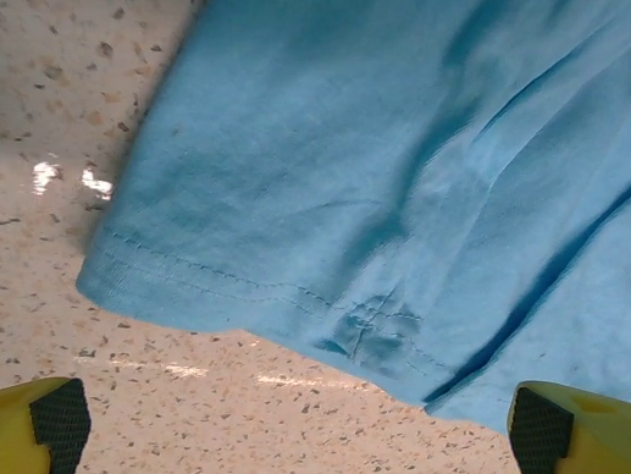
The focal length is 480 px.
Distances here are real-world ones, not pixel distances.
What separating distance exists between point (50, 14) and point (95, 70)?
15mm

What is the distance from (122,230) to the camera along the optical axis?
13.6 cm

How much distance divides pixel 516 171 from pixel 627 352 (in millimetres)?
114

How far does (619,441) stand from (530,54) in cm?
10.3

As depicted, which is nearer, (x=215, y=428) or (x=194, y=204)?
(x=194, y=204)

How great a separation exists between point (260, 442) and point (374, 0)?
0.17 metres

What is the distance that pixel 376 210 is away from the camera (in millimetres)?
150

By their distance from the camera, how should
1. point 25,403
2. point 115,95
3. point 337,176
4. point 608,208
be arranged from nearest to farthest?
point 25,403
point 115,95
point 337,176
point 608,208

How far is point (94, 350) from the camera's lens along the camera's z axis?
158mm

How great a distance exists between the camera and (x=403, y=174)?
145 mm

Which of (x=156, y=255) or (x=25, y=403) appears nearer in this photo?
(x=25, y=403)

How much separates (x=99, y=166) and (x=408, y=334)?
0.12 meters

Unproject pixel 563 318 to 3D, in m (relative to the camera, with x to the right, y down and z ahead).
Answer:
(0.097, 0.032, 0.191)

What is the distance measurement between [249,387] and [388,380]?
5.5cm

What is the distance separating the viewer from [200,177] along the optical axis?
132mm

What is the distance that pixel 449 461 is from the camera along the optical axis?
0.747ft

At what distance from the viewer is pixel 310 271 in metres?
0.16

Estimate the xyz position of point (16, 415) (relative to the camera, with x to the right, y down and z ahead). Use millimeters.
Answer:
(-47, 28, 71)

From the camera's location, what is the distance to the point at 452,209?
15.5 centimetres

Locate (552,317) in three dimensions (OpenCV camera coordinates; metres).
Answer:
(0.092, 0.031, 0.189)

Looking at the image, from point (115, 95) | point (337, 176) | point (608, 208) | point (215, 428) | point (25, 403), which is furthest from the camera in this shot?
point (215, 428)

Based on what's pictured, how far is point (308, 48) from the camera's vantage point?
120 mm

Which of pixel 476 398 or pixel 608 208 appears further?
pixel 476 398
